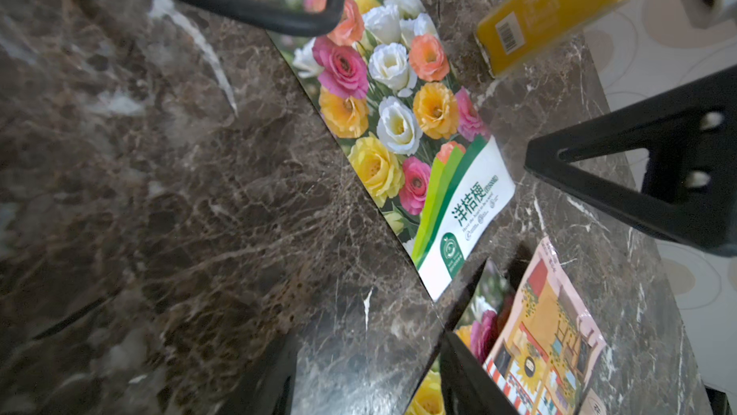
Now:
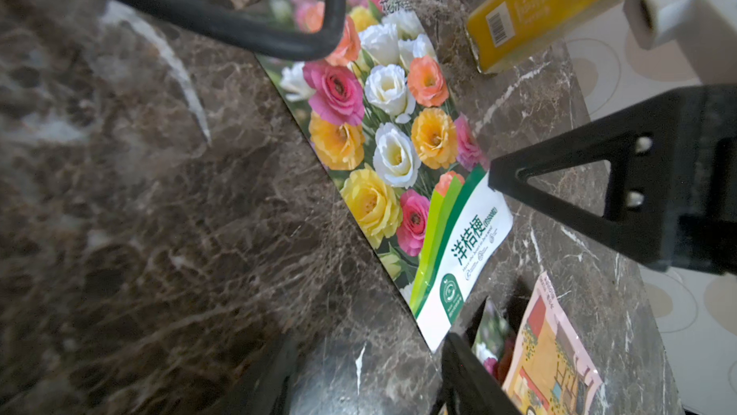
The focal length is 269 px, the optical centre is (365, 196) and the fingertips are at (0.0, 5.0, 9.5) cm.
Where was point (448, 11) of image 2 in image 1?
out of view
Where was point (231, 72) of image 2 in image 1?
[251, 55]
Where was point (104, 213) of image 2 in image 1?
[159, 169]
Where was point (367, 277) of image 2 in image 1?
[373, 232]
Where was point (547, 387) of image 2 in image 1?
[547, 342]
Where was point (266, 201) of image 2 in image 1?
[284, 163]
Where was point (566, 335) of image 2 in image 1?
[569, 298]
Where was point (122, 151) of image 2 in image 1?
[169, 120]
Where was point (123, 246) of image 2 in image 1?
[174, 195]
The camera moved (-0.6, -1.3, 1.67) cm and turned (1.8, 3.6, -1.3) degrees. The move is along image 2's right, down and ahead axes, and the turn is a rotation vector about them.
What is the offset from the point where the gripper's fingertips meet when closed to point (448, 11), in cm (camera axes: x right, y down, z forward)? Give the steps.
Same point in image 1: out of view, so can't triangulate
Depth ≈ 20.0 cm
Right of the camera ≈ 6.2 cm
Down from the camera ≈ -12.9 cm
Offset = (right, down, depth) - fingertips = (6.2, -12.9, 20.0) - (0.0, 5.0, 9.5) = (6.2, -17.9, 10.5) cm
Between the fingers? no
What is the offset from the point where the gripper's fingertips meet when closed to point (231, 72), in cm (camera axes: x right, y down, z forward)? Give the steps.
Same point in image 1: (251, 55)
Lens distortion: small, but non-square pixels can throw off triangulation
Depth ≈ 10.5 cm
Right of the camera ≈ -5.2 cm
Down from the camera ≈ -4.5 cm
Offset = (right, down, depth) - fingertips = (-5.2, -4.5, 10.5) - (0.0, 5.0, 9.5) = (-5.2, -9.5, 1.0) cm
Between the fingers? no
